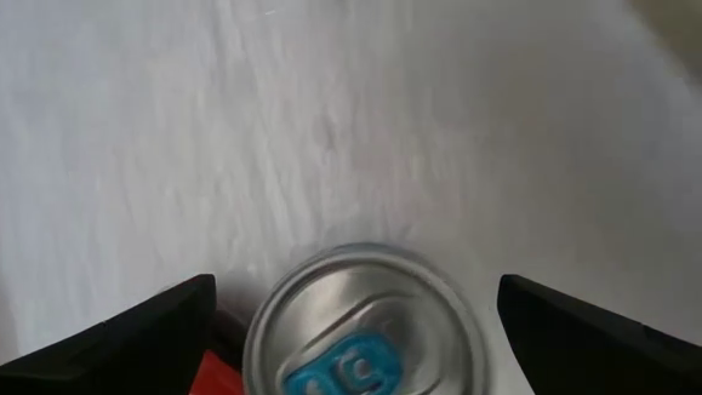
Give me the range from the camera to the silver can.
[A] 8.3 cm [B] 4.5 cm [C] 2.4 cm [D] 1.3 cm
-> A
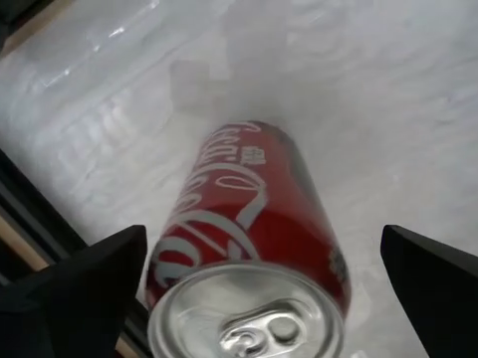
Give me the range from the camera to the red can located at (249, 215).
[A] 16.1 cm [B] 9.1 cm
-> B
